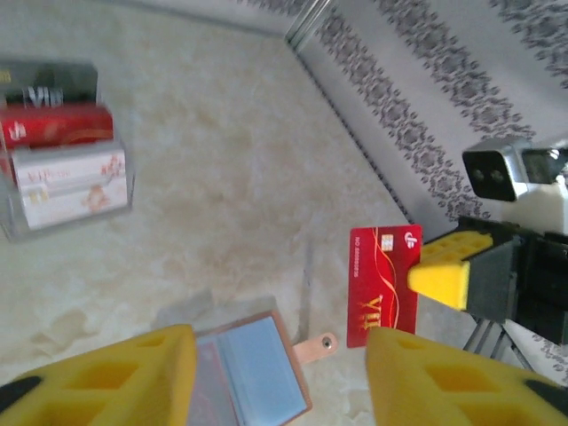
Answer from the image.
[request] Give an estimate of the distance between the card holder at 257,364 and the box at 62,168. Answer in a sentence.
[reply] distance from the card holder at 257,364 to the box at 62,168 is roughly 9.7 in
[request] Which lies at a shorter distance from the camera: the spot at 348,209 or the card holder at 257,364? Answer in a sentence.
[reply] Between the card holder at 257,364 and the spot at 348,209, the nearer to the camera turns out to be the card holder at 257,364.
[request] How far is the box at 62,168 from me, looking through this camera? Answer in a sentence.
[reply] Relative to the camera, the box at 62,168 sits at a depth of 11.2 in.
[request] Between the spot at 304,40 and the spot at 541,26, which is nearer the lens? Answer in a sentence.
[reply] Measured from the camera, the closer of the spot at 541,26 and the spot at 304,40 is the spot at 541,26.
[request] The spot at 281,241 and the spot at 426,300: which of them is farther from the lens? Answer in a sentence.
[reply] When the spot at 281,241 and the spot at 426,300 are compared by camera distance, the farther is the spot at 426,300.
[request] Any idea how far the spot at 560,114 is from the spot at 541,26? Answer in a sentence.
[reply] The 3D distance between the spot at 560,114 and the spot at 541,26 comes to 5.6 in.
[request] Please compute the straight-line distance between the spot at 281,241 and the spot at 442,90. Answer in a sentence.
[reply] The real-world distance between the spot at 281,241 and the spot at 442,90 is approximately 18.1 in.
